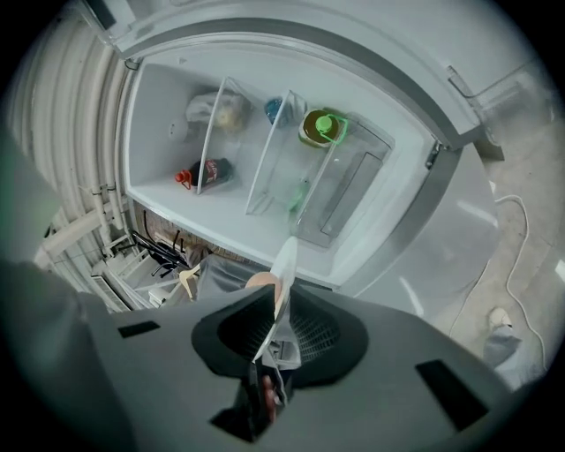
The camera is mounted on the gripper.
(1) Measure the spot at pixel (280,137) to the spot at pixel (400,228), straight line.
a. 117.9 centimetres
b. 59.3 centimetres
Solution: b
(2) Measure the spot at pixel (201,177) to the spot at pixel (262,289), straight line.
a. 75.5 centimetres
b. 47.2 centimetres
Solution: b
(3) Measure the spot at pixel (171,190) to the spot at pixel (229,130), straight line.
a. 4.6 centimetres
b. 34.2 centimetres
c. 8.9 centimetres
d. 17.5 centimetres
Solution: b
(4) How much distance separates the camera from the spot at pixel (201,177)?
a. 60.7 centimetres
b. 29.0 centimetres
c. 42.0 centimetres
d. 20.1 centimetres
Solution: c
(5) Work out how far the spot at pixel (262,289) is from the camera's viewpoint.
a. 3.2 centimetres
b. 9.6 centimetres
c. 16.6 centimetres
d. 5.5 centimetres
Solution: b
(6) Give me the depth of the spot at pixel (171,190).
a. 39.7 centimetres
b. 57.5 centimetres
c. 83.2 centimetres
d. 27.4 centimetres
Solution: a
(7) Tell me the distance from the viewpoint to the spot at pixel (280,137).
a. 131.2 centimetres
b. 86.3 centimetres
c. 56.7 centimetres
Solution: c
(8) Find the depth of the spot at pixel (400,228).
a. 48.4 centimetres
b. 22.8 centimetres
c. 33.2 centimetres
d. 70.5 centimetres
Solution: b
